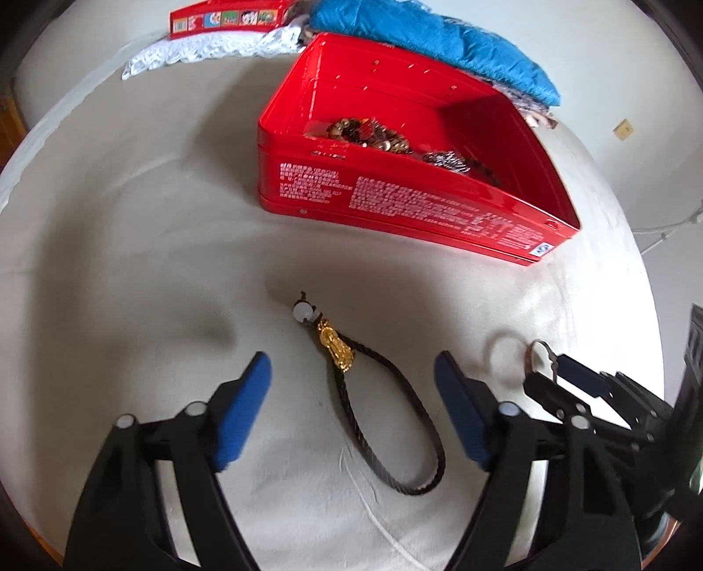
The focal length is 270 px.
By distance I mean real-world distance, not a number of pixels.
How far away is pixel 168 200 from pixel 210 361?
0.123 m

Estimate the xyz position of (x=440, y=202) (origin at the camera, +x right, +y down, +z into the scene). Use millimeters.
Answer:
(54, -52, 152)

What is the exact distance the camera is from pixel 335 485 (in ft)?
0.393

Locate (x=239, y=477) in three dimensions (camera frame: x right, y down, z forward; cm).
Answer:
(-6.1, 10.2, 11.0)

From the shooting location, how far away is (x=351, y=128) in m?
0.206

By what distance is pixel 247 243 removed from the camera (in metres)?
0.160

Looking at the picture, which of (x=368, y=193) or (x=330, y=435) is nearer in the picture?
(x=330, y=435)

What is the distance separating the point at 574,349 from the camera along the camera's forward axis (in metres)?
0.195

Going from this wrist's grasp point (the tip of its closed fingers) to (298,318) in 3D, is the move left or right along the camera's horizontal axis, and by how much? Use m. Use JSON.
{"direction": "left", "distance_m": 0.029}

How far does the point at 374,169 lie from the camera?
0.133m

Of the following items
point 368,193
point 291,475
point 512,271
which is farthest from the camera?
point 512,271

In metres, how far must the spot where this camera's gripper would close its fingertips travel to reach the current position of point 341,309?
0.037

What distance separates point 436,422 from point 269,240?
6.10 inches

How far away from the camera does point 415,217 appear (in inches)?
6.63

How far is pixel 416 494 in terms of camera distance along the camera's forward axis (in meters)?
0.121

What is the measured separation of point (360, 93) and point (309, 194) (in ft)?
0.682

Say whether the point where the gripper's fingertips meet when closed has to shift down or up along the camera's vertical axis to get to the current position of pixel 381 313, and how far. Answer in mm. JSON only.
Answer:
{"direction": "up", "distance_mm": 20}

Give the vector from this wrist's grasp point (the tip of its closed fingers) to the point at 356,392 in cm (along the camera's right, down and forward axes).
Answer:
(0.2, 2.3, 1.2)

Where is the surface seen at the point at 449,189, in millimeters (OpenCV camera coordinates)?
(56, -57, 142)

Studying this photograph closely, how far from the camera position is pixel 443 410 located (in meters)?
0.149

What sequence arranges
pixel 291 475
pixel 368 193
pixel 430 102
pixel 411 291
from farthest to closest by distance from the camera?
pixel 430 102 → pixel 411 291 → pixel 368 193 → pixel 291 475

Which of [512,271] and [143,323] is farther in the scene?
[512,271]

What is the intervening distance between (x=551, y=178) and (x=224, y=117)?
0.318 meters

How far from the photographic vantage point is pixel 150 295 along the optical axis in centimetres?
13.3

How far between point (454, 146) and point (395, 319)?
220 millimetres

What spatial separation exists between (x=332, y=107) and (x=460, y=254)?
19.9cm

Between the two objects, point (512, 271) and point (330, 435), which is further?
point (512, 271)
